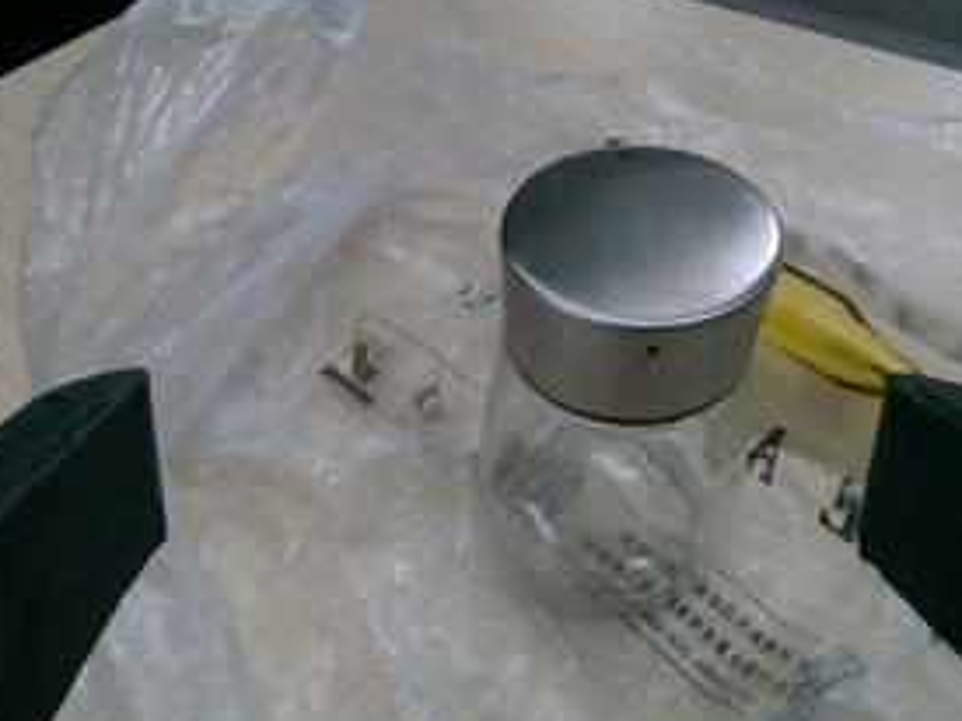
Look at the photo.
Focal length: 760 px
Question: Does the metal lid measure wider than 60 millimeters across? (Y/N)
Answer: N

Question: Where along the depth axis is the plastic bag, counting from the camera? Report lengths in millimeters. Roughly is fine.
Answer: Close to 262 millimeters.

Question: At what distance from the camera does the metal lid appear? Report lengths in millimeters. Roughly is fine.
Answer: Close to 137 millimeters.

